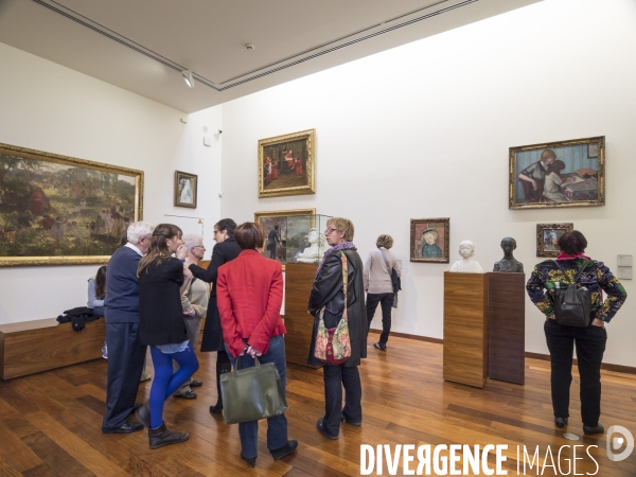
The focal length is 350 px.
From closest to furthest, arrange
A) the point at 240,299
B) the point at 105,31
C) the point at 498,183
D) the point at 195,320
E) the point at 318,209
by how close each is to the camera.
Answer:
the point at 240,299, the point at 195,320, the point at 105,31, the point at 498,183, the point at 318,209

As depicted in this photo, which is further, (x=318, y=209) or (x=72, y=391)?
(x=318, y=209)

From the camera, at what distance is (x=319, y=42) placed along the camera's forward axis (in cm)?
520

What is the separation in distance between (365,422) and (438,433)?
660 mm

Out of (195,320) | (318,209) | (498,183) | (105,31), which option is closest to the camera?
(195,320)

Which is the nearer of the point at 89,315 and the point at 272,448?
the point at 272,448

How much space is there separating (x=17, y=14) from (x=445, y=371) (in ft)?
24.0

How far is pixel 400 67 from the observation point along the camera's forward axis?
273 inches

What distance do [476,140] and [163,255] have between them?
5506mm

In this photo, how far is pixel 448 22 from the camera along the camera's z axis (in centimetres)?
477

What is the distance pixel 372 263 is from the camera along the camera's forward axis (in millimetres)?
5945

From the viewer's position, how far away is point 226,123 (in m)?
9.45

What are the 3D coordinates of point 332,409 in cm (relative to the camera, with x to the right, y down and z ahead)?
(12, 147, 302)

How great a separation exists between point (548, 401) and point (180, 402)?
13.3 feet

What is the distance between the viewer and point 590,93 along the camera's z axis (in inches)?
206

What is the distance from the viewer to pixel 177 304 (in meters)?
2.79

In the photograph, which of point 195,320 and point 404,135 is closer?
point 195,320

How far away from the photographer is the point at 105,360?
5.29 metres

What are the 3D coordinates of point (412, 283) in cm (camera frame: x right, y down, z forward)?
(179, 85, 661)

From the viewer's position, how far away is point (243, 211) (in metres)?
9.04

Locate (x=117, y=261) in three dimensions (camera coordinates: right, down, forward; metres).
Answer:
(-1.73, 0.20, 3.03)

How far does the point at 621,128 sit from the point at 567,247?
3271 mm

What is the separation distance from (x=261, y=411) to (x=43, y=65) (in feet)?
21.9
